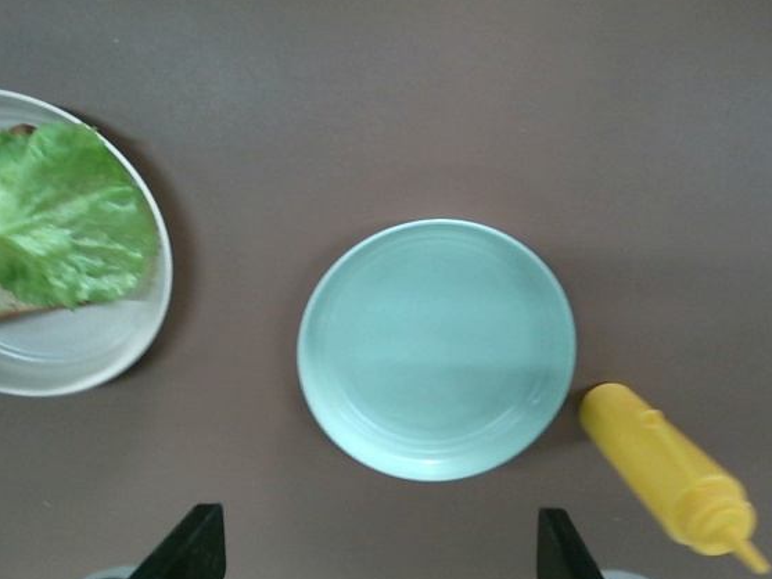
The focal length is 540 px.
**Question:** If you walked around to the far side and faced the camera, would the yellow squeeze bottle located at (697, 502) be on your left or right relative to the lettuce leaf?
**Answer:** left

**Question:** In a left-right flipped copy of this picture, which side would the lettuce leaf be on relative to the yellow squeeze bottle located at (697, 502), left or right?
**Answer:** right

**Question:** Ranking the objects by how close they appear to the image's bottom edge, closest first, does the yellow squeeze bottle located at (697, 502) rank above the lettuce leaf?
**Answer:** yes

